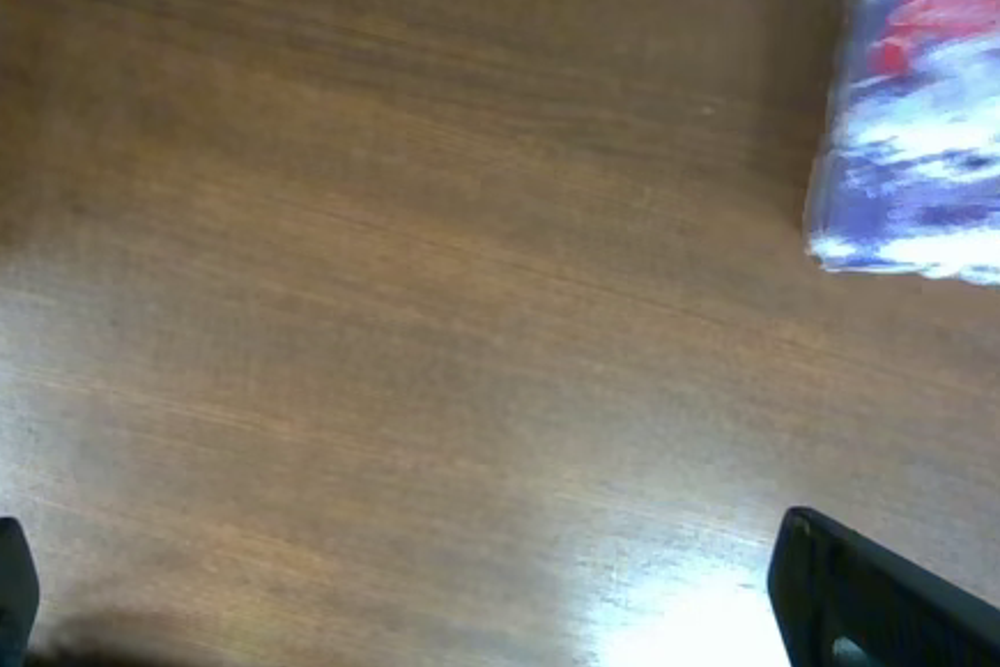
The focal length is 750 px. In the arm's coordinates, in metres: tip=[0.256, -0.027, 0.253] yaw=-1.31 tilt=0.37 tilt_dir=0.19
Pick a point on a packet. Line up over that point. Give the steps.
Packet: at (982, 129)
Where the gripper would land: (391, 315)
Gap right in the image: about 0.230 m
Gap up in the image: about 0.083 m
Image right, in the arm's axes = (cos(yaw), sin(yaw)) = (cos(-1.31), sin(-1.31)) = (0.258, -0.966)
Image up, in the arm's axes = (-sin(yaw), cos(yaw)) = (0.966, 0.258)
Move = gap right * image right + gap up * image up = 0.230 * (0.258, -0.966) + 0.083 * (0.966, 0.258) = (0.140, -0.201) m
New position = tip + move = (0.256, -0.027) + (0.140, -0.201) = (0.396, -0.228) m
Distance to move = sqrt(0.140^2 + (-0.201)^2) = 0.245 m
Lined up before moving (within 0.02 m)? 0.245 >= 0.02, so no
